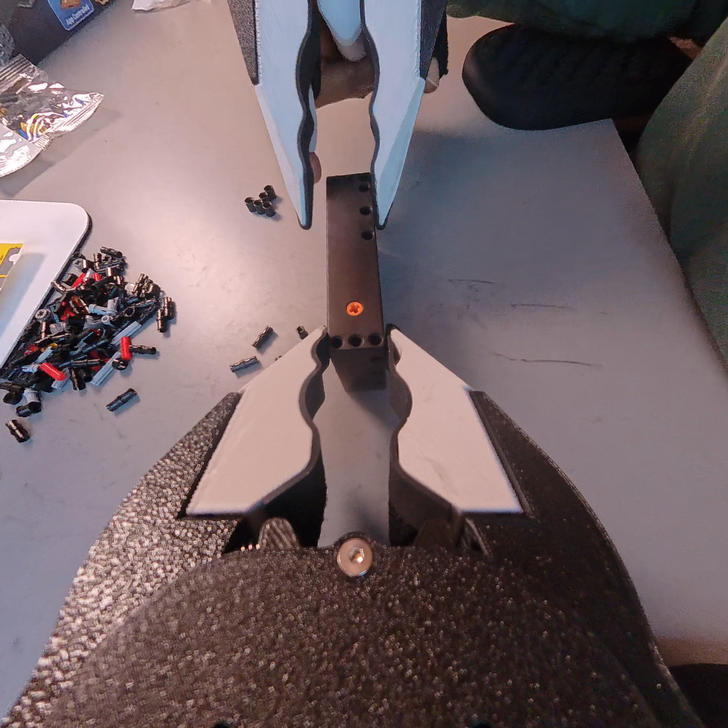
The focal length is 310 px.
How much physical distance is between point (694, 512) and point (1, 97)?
24.10 inches

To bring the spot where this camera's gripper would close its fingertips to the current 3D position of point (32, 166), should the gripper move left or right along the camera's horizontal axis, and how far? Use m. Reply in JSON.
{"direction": "left", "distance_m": 0.303}

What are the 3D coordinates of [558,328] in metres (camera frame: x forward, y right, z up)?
(0.182, 0.116, 0.021)

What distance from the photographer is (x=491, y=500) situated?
6.6 cm

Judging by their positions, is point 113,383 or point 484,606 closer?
point 484,606

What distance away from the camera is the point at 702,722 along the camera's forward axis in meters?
0.11

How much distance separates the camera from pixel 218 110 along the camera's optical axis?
0.29m

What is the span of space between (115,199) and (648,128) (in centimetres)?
41.9

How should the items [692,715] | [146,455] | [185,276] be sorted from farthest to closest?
[185,276] > [146,455] > [692,715]

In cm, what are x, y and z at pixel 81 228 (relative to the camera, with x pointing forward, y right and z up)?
(23.8, -22.0, 10.5)

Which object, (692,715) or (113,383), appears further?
(113,383)

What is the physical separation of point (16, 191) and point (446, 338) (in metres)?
0.39

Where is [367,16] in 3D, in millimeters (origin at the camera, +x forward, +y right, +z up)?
(132, 2, 150)

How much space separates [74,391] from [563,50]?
0.45 m

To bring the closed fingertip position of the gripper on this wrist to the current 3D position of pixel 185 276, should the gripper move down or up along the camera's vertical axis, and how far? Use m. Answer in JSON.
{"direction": "up", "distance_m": 0.048}

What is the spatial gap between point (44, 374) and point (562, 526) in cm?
26.7

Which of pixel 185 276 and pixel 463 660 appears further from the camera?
pixel 185 276

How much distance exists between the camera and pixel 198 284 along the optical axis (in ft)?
0.70

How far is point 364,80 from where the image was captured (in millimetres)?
191

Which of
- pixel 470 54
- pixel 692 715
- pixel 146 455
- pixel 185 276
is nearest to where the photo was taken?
pixel 692 715

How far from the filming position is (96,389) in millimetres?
189

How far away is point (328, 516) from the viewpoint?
152mm

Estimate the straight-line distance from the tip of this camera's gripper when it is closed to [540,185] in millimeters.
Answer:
190

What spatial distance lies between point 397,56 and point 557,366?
0.17m

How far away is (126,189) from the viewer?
258mm

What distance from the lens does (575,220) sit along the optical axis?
211 millimetres

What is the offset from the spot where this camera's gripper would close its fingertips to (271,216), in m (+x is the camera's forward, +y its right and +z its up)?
(0.081, -0.071, 0.099)
